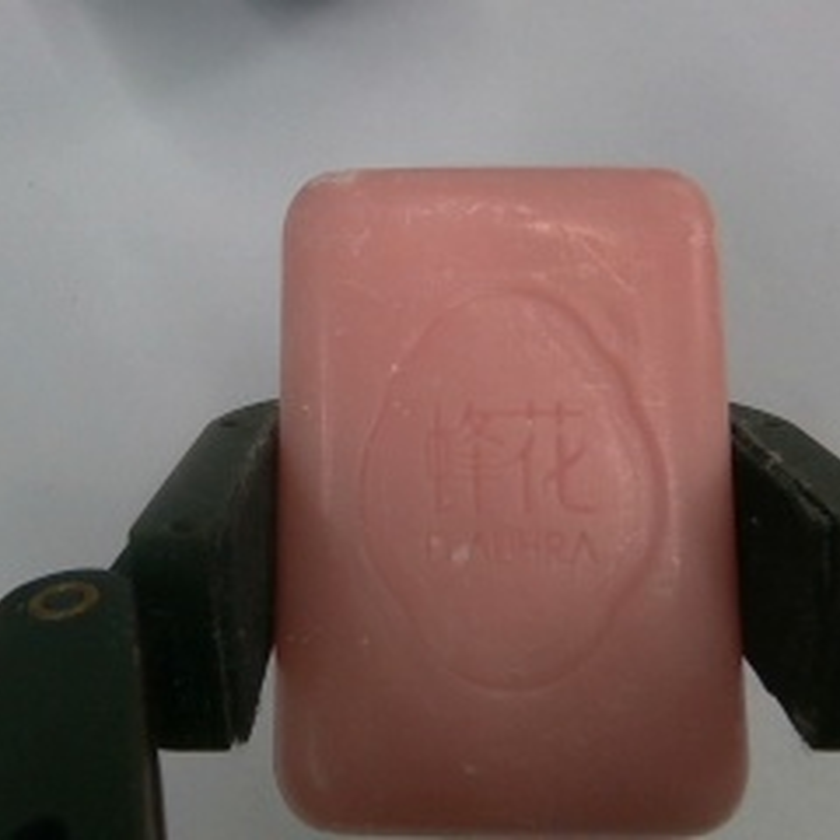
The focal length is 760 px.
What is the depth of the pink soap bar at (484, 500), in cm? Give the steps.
True size ≈ 4.9 cm
Endpoints: (281, 500), (729, 500)
Apparent size = 729 - 281 = 448 px
Distance = focal length · true size / apparent size = 760 · 4.9 / 448 = 8.3 cm
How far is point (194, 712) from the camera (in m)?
0.07
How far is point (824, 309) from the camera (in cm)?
17.7
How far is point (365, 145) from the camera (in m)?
0.18
